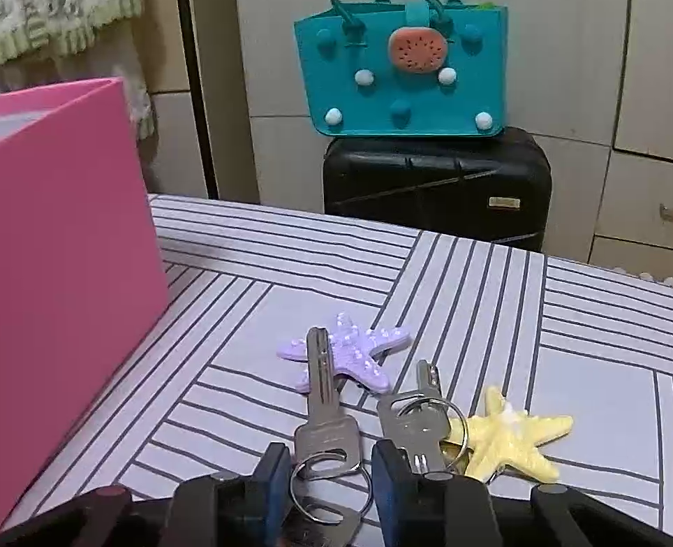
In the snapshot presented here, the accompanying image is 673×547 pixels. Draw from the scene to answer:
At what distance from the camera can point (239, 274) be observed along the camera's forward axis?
262 millimetres

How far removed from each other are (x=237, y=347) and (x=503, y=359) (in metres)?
0.112

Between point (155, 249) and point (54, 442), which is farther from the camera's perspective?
point (155, 249)

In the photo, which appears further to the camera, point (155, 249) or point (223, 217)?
point (223, 217)

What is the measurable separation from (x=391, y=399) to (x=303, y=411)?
0.107ft

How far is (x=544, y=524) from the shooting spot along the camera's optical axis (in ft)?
0.245

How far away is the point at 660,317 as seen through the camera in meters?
0.227

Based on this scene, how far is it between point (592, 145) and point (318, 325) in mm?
852

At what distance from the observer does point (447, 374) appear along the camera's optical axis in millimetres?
200

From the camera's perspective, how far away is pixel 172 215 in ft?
1.056

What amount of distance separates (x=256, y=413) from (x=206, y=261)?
114mm

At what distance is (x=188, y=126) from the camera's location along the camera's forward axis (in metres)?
1.188

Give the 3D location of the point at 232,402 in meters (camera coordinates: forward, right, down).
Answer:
(0.191, -0.040, 0.049)

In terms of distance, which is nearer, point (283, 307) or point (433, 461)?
point (433, 461)

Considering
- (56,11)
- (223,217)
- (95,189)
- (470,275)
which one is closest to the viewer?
(95,189)

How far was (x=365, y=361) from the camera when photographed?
19.6 cm

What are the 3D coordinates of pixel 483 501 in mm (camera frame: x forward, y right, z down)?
(82, 26, 39)

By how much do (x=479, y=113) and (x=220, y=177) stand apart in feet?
2.001

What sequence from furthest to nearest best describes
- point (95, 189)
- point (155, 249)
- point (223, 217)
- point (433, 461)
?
point (223, 217)
point (155, 249)
point (95, 189)
point (433, 461)

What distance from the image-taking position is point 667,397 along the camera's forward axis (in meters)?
0.182

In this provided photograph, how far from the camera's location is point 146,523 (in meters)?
0.080

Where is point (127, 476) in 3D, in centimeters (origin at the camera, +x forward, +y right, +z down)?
(16.2, -7.4, 7.0)
